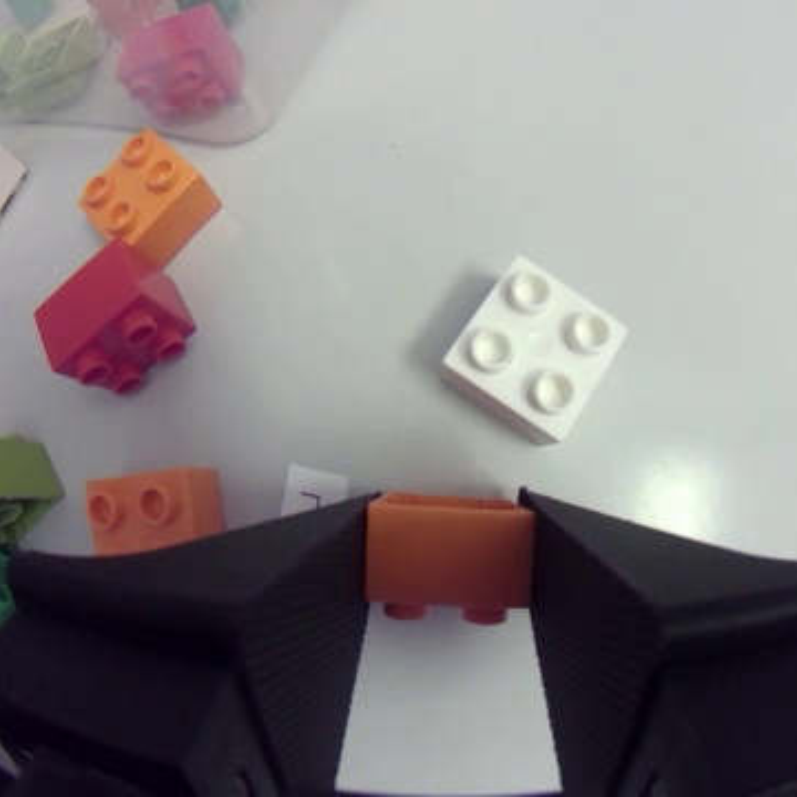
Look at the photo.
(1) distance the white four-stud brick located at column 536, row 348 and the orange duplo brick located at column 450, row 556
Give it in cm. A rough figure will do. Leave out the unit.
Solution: 5
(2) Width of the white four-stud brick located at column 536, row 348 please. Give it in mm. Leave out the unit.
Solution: 31
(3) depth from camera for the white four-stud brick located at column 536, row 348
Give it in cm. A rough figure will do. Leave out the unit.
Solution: 11
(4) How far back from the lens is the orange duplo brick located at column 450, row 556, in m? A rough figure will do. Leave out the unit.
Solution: 0.08
